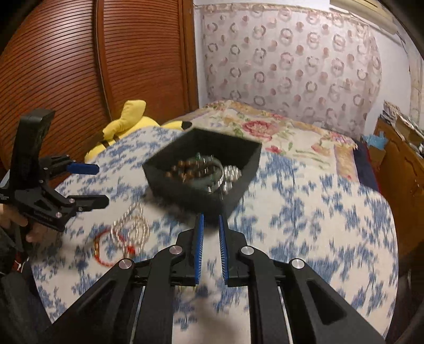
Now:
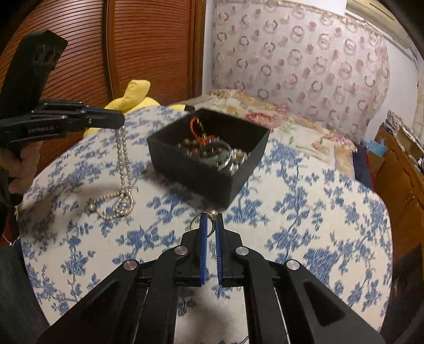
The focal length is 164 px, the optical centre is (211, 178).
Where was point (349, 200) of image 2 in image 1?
[349, 204]
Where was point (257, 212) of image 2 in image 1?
[253, 229]
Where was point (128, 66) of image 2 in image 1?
[123, 86]
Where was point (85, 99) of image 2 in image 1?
[81, 123]
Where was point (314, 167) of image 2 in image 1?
[310, 175]
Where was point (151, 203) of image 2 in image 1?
[151, 227]
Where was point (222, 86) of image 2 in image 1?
[218, 97]
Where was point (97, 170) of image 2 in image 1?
hidden
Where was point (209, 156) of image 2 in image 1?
[203, 177]
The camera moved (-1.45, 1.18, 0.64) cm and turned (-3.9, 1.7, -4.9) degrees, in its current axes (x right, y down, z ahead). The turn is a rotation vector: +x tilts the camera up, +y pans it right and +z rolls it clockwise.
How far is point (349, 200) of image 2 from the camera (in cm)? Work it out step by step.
In image 1: (349, 204)
Lens distortion: too large to triangulate
Depth by eye ≈ 20.1 cm
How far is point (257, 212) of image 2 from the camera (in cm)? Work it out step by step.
In image 1: (253, 229)
Lens distortion: small
Corrected for the turn = (253, 229) rotated by (3.9, -1.7, 4.9) degrees = (243, 220)
Disparity in x = 243 - 257 = -14 px
Pixels from centre = 243 - 211 = 32 px
Depth = (focal length × move right - pixels from centre × move ahead) / disparity = (164 × (-1.45) - 32 × 0.64) / (-14) = (-237.8 - 20.48) / (-14) = -258.28 / (-14) = 18.4 cm
